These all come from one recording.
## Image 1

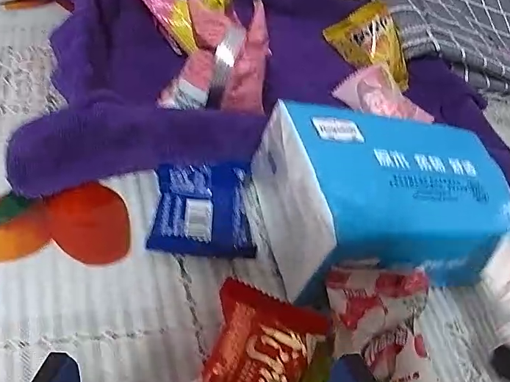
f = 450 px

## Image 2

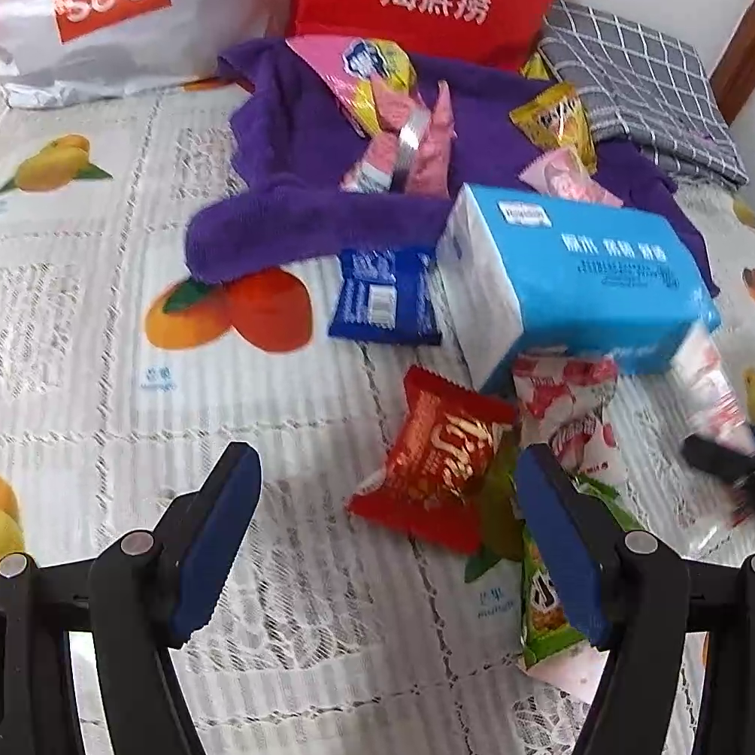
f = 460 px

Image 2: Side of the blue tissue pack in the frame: right.
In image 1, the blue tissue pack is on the right.
